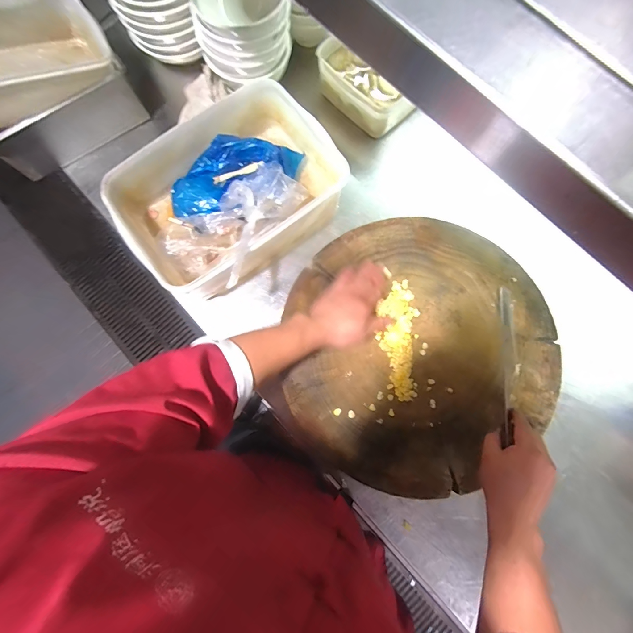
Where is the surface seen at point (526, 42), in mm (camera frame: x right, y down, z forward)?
(95, -123, 155)

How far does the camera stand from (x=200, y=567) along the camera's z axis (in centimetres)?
23.6

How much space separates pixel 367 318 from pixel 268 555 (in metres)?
0.35

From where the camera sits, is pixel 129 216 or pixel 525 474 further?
pixel 129 216

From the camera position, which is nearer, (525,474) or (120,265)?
(525,474)

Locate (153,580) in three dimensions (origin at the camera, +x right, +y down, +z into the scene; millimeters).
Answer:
(-98, 158, 206)

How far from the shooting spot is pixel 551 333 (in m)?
0.58

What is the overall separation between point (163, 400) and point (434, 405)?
41.4cm

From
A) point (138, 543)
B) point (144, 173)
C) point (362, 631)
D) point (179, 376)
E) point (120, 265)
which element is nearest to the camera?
point (138, 543)

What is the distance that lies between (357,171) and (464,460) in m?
0.59

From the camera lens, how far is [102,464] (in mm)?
254

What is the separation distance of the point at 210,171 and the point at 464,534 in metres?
0.80

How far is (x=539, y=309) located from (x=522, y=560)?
383 millimetres

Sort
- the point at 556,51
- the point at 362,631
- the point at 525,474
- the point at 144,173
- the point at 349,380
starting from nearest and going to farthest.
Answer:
the point at 556,51 → the point at 362,631 → the point at 525,474 → the point at 349,380 → the point at 144,173

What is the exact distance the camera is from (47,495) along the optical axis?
8.18 inches

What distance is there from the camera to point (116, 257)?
1.49 meters

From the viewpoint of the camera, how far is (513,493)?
0.42 m

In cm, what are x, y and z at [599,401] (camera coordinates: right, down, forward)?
(52.4, 15.7, 63.7)

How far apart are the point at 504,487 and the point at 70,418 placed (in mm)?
484

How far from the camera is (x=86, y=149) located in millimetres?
720

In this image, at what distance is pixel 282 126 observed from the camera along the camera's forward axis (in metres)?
0.70

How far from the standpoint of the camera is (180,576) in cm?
21.8

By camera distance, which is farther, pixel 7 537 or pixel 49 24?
pixel 49 24
